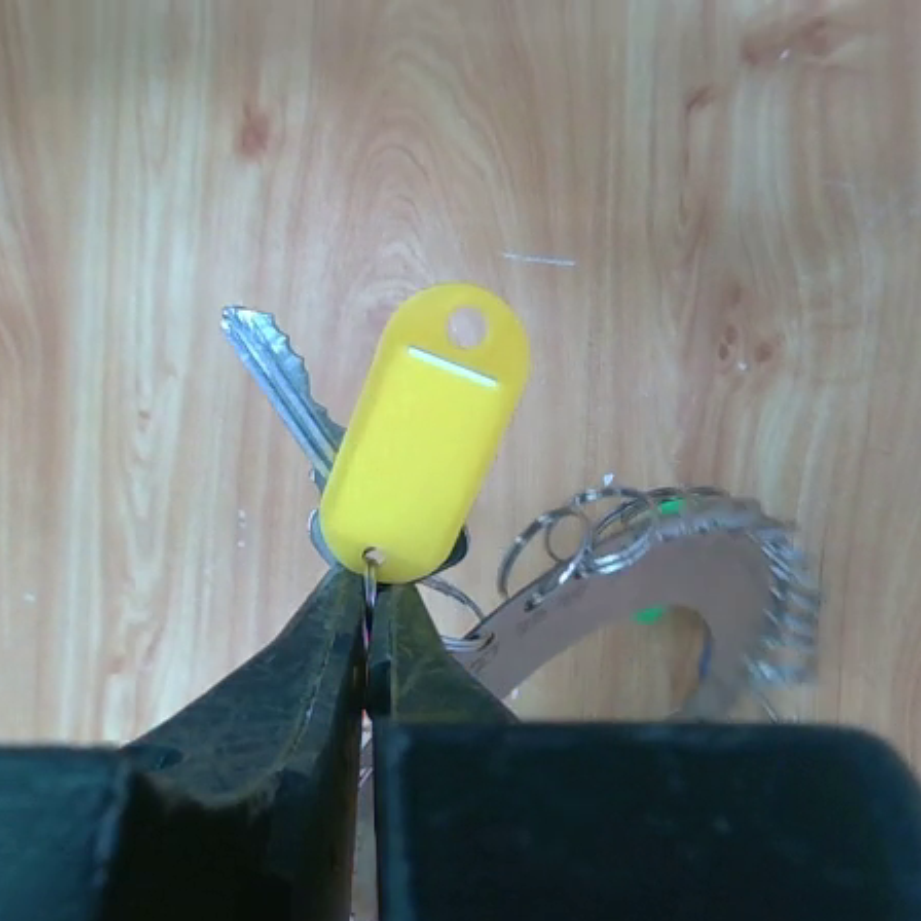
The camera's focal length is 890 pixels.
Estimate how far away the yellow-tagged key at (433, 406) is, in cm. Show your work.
Actual size ≈ 4.3 cm
Edge pixels: (374, 548), (482, 290)
Size in pixels = √((482 - 374)² + (548 - 290)²) = 280 px
Depth = focal length × actual size / size in pixels = 890 × 4.3 / 280 = 13.7 cm
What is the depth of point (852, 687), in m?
0.256
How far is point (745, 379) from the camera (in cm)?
26.1
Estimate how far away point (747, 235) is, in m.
0.260
